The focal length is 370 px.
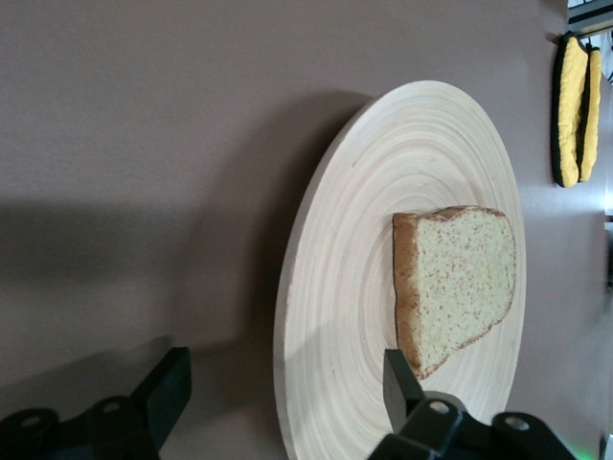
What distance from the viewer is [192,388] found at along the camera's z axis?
0.577 ft

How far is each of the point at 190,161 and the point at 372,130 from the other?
9.8cm

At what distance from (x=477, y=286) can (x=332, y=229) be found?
172mm

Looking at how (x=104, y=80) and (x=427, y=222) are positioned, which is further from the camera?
(x=427, y=222)

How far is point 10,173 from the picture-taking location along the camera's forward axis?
0.416 ft

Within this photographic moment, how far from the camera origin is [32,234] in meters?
0.131

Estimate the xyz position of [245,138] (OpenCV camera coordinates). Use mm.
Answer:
(-33, -50, 192)

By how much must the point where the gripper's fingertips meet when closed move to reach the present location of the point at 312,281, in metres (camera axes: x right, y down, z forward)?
(0.012, -0.039, 0.018)

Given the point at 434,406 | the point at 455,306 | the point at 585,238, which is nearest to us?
the point at 434,406

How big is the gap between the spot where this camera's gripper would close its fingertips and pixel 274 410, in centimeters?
6.2

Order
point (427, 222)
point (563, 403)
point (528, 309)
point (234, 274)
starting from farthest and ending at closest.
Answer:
point (563, 403) > point (528, 309) > point (427, 222) > point (234, 274)

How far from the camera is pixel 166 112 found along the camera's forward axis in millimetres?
163

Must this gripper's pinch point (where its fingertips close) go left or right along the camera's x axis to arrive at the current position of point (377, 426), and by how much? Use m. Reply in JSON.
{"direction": "right", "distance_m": 0.056}

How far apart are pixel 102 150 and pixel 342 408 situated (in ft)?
0.599

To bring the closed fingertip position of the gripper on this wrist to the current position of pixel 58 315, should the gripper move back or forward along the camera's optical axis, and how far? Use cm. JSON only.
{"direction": "back", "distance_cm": 2.7}

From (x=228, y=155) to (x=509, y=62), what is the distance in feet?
1.364

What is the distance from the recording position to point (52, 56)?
134 mm

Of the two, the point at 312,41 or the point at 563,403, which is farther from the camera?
the point at 563,403

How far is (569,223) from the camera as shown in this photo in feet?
2.177

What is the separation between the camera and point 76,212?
0.140 meters

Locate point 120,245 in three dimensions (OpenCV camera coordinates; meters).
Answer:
(-0.078, 0.005, 0.152)

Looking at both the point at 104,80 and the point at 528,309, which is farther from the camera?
the point at 528,309

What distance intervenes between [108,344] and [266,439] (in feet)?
0.357

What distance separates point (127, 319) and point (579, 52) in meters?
0.752

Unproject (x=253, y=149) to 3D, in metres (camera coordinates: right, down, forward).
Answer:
(-0.030, -0.045, 0.196)

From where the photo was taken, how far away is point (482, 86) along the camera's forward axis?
39.3 cm

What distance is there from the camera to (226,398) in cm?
18.9
